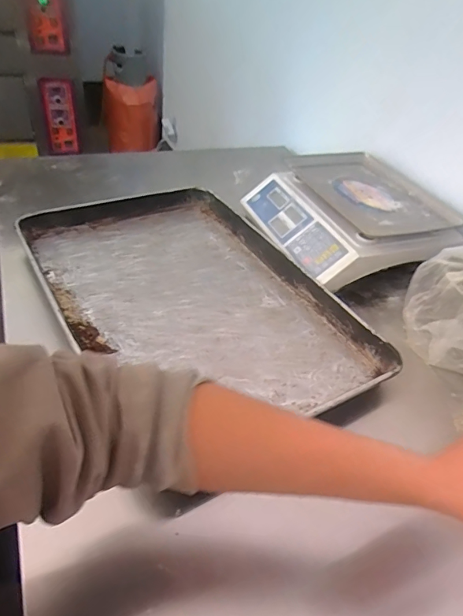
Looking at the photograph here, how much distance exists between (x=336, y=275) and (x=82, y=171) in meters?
0.724

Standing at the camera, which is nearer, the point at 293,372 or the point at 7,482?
the point at 7,482

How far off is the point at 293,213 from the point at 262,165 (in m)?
0.434

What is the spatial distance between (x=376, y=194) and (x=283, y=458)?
706 millimetres

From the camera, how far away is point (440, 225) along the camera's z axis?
788mm

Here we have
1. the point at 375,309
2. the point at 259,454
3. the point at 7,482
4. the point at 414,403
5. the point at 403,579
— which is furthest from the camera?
the point at 375,309

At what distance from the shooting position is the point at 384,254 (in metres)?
0.756

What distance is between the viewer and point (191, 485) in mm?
323

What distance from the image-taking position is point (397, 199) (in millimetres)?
875

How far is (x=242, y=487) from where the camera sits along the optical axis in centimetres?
33.4

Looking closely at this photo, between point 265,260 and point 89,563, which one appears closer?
point 89,563

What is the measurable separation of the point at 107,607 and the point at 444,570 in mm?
437

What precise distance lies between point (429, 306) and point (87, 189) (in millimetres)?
848

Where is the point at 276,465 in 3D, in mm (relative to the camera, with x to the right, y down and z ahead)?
(34, 120, 321)

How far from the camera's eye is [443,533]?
0.529 m

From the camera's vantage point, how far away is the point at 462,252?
0.682m

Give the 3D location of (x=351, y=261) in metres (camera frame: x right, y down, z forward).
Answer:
(0.205, -0.079, 0.741)

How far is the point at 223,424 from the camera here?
0.318 m

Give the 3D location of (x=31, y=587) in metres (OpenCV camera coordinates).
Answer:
(-0.264, 0.370, 0.549)

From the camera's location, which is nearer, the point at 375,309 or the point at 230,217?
the point at 375,309

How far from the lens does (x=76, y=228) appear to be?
2.881 ft

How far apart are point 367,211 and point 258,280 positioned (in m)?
0.241

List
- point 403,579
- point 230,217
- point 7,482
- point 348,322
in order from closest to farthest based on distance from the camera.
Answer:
point 7,482, point 403,579, point 348,322, point 230,217
